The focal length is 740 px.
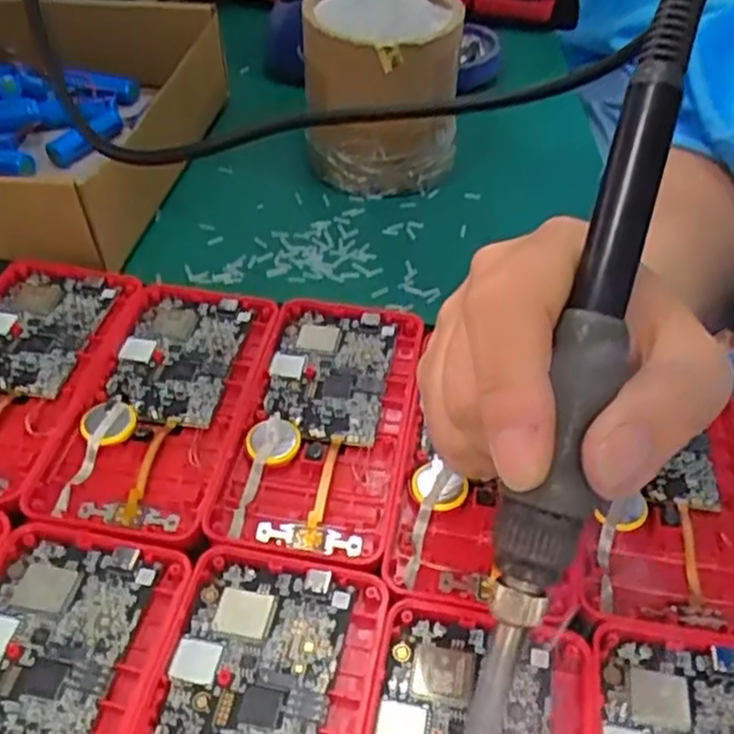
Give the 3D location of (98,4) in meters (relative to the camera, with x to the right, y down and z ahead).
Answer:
(-0.175, -0.236, 0.482)

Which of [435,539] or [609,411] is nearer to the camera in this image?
[609,411]

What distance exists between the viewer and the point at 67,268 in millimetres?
334

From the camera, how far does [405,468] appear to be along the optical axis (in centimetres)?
26.8

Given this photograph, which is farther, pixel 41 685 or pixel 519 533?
pixel 41 685

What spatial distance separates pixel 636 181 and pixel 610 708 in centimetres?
14.7

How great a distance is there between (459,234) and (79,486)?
236 mm

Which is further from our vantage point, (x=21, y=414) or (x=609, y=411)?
(x=21, y=414)

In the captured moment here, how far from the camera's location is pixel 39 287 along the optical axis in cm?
33.2

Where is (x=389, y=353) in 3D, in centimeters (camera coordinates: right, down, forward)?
(0.9, -0.5, 30.8)

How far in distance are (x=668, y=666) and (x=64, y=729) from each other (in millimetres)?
174

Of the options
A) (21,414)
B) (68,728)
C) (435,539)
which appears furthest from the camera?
(21,414)

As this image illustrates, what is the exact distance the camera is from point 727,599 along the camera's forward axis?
237 millimetres

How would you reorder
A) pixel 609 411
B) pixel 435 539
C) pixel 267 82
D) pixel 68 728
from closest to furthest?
pixel 609 411 → pixel 68 728 → pixel 435 539 → pixel 267 82

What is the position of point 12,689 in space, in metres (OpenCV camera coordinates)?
(-0.101, 0.092, 0.212)

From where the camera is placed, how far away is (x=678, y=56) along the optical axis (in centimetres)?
16.7

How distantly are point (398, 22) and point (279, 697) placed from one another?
0.360 meters

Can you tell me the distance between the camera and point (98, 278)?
33.2 centimetres

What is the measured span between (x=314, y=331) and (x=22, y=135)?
0.255 m

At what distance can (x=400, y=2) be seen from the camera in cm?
40.8

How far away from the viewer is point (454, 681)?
0.215 m

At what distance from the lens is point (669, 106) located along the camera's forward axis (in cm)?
16.9

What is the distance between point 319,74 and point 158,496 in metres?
0.229
